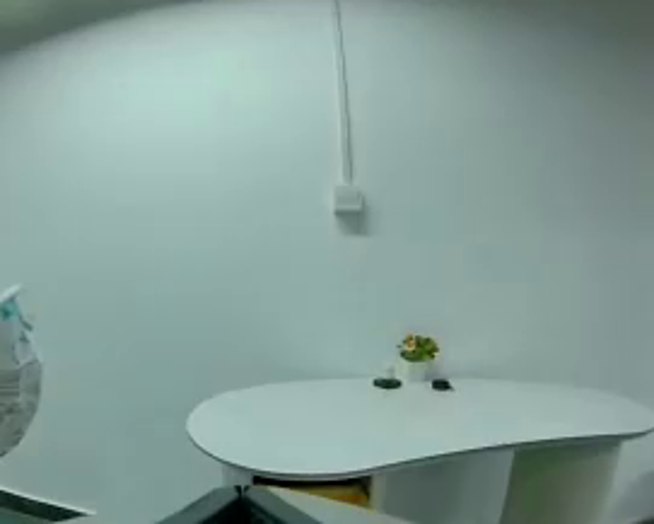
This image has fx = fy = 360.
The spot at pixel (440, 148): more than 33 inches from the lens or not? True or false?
true
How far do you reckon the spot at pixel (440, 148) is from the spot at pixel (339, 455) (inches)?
40.1 inches
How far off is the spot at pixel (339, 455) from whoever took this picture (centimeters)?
60.8 centimeters
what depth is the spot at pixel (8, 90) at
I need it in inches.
46.9 inches
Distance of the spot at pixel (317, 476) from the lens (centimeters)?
54.0 centimeters
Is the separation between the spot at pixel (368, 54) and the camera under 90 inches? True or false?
true
